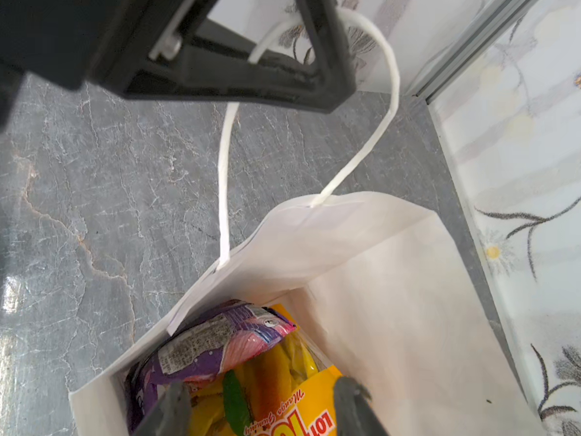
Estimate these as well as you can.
| purple packet position in the image | x=214, y=340 |
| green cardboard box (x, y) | Not in frame |
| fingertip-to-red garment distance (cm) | Not in view |
